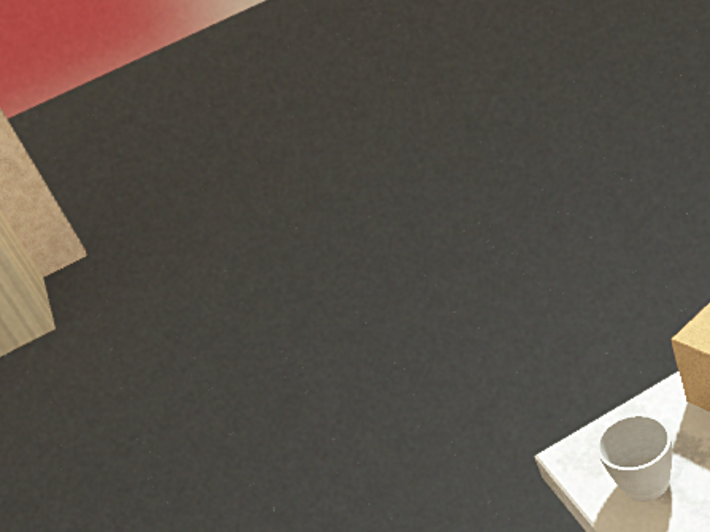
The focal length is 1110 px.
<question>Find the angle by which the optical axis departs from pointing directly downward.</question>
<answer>58 degrees</answer>
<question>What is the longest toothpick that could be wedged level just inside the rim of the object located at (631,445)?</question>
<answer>48 millimetres</answer>
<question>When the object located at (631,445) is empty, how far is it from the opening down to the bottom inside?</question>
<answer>34 millimetres</answer>
